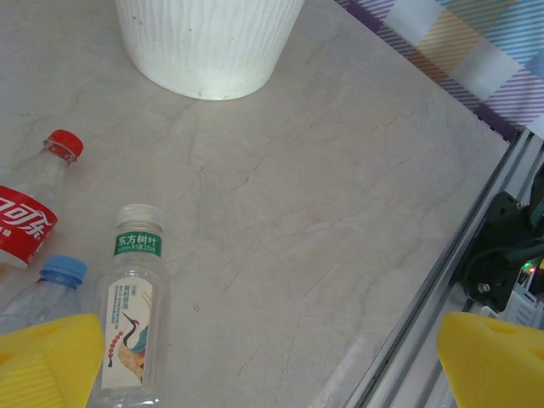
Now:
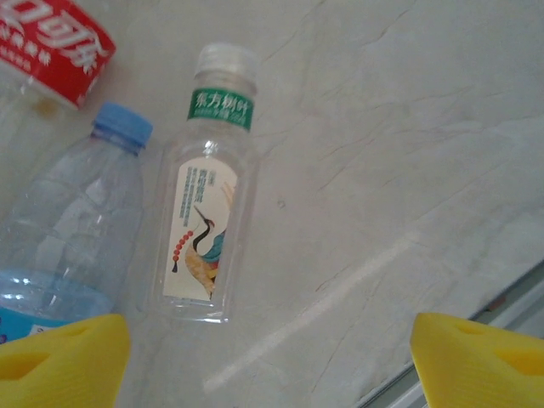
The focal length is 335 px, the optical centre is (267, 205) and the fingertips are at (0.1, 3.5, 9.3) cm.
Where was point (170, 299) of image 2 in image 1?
[108, 391]
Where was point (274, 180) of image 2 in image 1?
[188, 291]
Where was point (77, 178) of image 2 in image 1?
[26, 314]
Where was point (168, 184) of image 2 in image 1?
[101, 301]
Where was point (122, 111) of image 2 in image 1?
[64, 259]
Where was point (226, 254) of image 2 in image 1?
[150, 343]
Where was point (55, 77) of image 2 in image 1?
[13, 245]
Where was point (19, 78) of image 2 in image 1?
out of view
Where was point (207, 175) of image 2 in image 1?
[130, 288]
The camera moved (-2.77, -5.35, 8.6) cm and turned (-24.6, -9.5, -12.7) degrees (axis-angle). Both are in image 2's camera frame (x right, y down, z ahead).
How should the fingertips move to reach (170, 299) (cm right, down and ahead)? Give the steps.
In image 1: (108, 391)
Lens distortion: small
Without the rotation = (108, 391) rotated by (24.6, 9.5, 12.7) degrees = (168, 200)
Parallax in y = 200 - 299 = -99 px
Pixels from centre = 200 - 205 = -5 px
Depth = (focal length · move down - pixels from centre · move ahead) / parallax = (335 · (-5.35) - (-5) · 8.6) / (-99) = (-1792.25 - (-43)) / (-99) = -1749.25 / (-99) = 17.7 cm
Right of the camera = (x - centre x) · depth / focal length = (170 - 267) · 17.7 / 335 = -5.1 cm
Down from the camera = (y - centre y) · depth / focal length = (299 - 205) · 17.7 / 335 = 5.0 cm
Offset = (right, down, depth) - fingertips = (-5.1, 5.0, 17.7) - (0.1, 3.5, 9.3) = (-5.2, 1.5, 8.4) cm
Between the fingers? no
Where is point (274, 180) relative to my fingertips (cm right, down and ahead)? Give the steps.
In image 1: (188, 291)
Lens distortion: small
Without the rotation = (188, 291) rotated by (24.6, 9.5, 12.7) degrees = (245, 132)
Parallax in y = 132 - 180 = -48 px
Pixels from centre = 132 - 205 = -73 px
Depth = (focal length · move down - pixels from centre · move ahead) / parallax = (335 · (-5.35) - (-73) · 8.6) / (-48) = (-1792.25 - (-627.8)) / (-48) = -1164.45 / (-48) = 24.3 cm
Right of the camera = (x - centre x) · depth / focal length = (274 - 267) · 24.3 / 335 = 0.5 cm
Down from the camera = (y - centre y) · depth / focal length = (180 - 205) · 24.3 / 335 = -1.8 cm
Offset = (right, down, depth) - fingertips = (0.5, -1.8, 24.3) - (0.1, 3.5, 9.3) = (0.4, -5.3, 15.0) cm
Between the fingers? no
